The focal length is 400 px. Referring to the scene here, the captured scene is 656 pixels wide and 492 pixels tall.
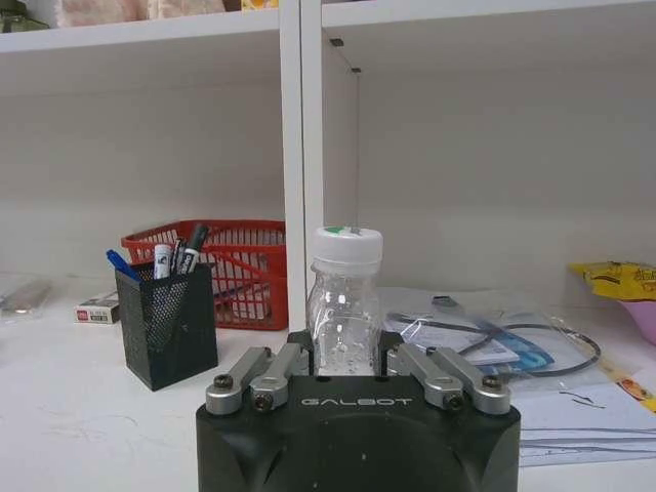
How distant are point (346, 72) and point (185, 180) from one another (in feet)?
1.053

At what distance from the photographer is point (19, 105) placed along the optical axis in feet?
2.237

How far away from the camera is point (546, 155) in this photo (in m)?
0.532

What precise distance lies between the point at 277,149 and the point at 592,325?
0.490 meters

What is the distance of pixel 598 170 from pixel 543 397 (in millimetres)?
344

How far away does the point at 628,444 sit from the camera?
292mm

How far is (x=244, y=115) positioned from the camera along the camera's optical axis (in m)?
0.601

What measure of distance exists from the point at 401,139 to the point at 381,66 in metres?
0.107

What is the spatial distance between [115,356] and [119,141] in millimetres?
379

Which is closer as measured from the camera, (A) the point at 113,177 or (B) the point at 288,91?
(B) the point at 288,91

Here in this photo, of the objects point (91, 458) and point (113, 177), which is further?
point (113, 177)

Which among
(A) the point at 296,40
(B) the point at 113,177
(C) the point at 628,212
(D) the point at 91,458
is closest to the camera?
(D) the point at 91,458

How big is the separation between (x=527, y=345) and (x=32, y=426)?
45.2 cm

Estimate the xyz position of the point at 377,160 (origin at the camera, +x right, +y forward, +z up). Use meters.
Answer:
(0.080, 0.580, 0.129)

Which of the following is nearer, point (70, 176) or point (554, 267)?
point (554, 267)

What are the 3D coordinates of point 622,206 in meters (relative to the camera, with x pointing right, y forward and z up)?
(0.398, 0.526, 0.057)

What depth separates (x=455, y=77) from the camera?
1.746 ft

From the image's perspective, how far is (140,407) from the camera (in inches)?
13.87

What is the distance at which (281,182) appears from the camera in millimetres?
614

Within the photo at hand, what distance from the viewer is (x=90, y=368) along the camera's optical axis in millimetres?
416

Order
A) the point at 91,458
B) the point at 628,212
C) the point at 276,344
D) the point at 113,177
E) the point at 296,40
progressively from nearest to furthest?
1. the point at 91,458
2. the point at 296,40
3. the point at 276,344
4. the point at 628,212
5. the point at 113,177

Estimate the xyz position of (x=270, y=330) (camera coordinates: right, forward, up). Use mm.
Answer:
(-66, 501, -101)

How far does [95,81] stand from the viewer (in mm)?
557
